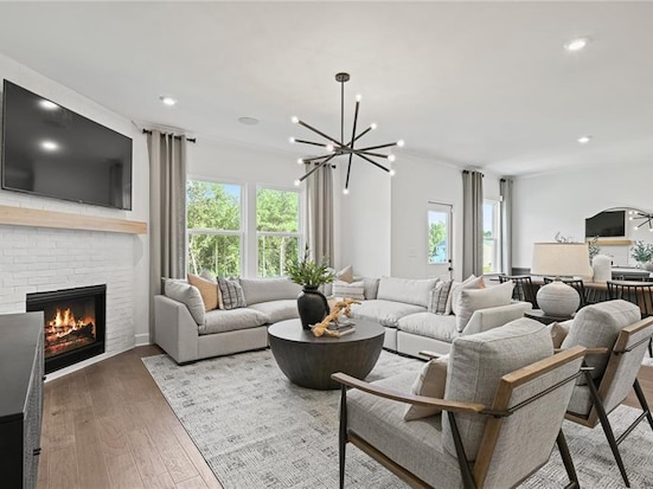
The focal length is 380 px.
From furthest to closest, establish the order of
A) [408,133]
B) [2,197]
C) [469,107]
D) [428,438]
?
[408,133], [469,107], [2,197], [428,438]

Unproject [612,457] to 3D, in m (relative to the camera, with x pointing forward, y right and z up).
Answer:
(2.16, 1.65, -1.23)

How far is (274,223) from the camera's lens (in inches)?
238

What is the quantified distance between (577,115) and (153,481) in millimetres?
5263

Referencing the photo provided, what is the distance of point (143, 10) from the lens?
2.43 m

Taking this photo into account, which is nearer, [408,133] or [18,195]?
[18,195]

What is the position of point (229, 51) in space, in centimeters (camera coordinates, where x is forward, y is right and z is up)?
(294, -75, 150)

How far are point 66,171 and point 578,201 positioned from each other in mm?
8161

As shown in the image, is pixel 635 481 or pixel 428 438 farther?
pixel 635 481

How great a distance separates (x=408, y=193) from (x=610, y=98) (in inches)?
115

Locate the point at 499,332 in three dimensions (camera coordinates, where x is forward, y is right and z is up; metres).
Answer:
(1.50, 0.69, -0.35)

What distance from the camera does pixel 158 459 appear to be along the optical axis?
2.20m

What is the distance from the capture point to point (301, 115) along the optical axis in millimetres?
4383

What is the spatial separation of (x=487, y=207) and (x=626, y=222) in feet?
7.78

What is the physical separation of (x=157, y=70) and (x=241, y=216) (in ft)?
8.81

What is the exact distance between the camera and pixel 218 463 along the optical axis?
7.05 ft

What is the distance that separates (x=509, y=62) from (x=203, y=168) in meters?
3.95

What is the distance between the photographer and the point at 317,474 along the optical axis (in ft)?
6.67

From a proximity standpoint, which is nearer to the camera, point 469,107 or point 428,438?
point 428,438

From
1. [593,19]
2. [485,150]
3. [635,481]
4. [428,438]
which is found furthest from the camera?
[485,150]

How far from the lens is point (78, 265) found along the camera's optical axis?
387 cm

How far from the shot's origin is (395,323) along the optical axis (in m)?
4.31

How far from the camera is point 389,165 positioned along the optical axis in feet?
19.5
